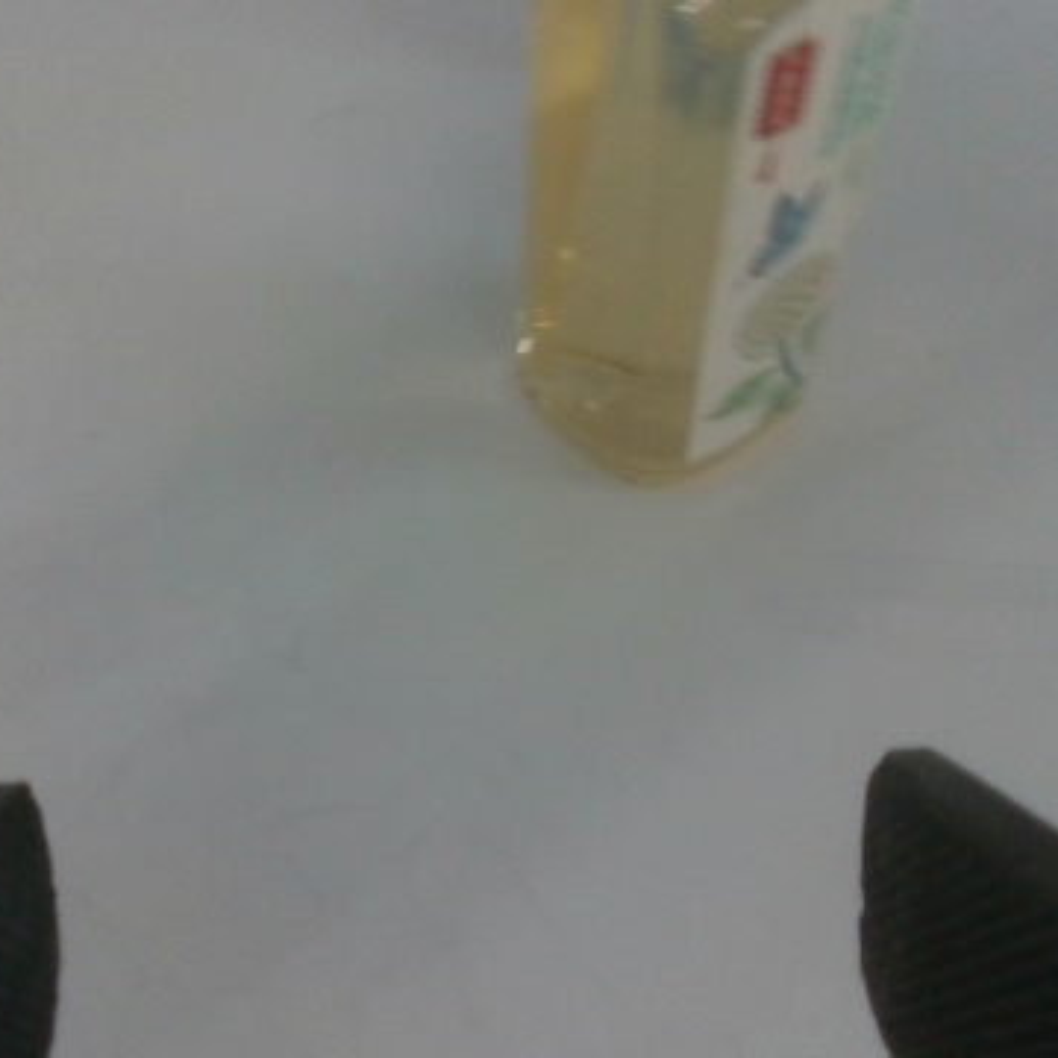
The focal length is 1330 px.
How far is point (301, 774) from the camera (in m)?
0.271
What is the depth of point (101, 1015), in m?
0.242
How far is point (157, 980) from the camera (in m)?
0.245
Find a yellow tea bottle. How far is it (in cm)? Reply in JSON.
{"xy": [709, 101], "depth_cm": 23.9}
